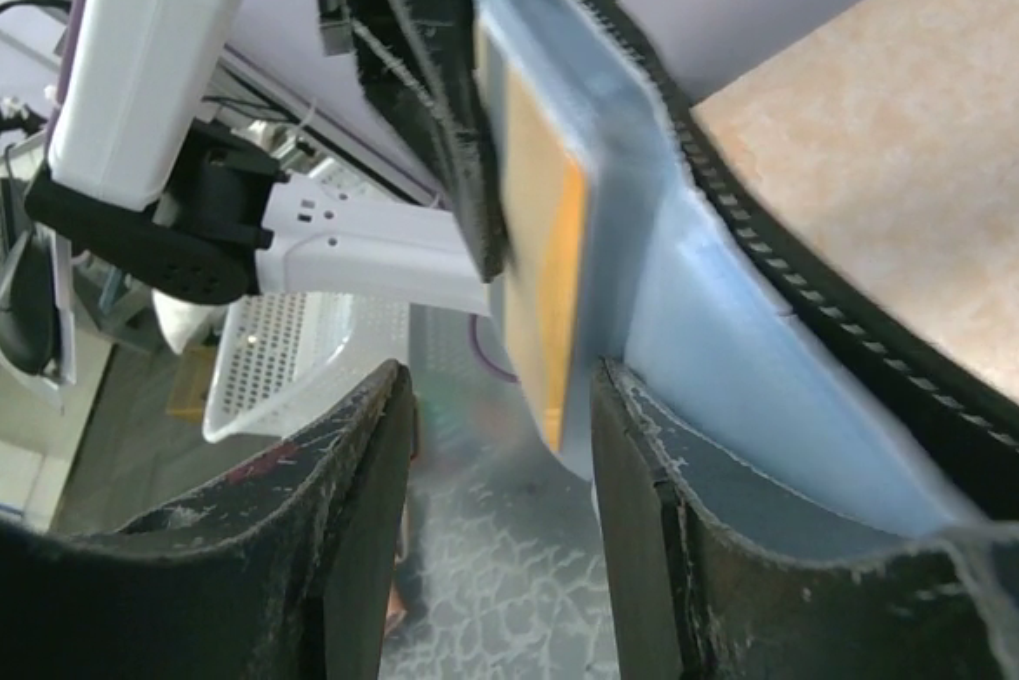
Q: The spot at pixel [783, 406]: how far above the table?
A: 15.1 inches.
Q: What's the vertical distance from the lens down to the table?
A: 18.4 inches.
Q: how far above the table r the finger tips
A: 14.6 inches.
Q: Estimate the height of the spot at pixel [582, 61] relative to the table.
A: 15.8 inches.
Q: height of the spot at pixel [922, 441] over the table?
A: 15.1 inches.
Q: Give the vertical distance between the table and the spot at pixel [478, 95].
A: 15.5 inches.
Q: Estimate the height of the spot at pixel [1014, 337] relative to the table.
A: 0.0 inches.
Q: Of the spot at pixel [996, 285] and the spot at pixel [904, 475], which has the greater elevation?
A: The spot at pixel [904, 475].
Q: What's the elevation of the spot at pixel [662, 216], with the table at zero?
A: 15.3 inches.
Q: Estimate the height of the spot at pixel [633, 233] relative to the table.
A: 15.3 inches.
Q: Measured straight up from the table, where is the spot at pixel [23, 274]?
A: 14.7 inches.
